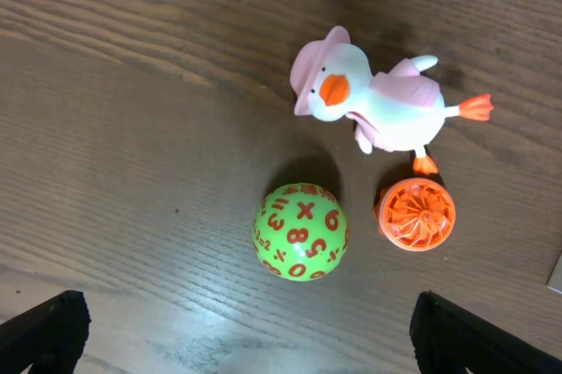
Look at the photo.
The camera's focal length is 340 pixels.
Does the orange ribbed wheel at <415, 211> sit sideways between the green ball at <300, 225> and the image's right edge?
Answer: yes
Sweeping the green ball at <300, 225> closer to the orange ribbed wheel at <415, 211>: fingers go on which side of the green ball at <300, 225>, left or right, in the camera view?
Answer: left
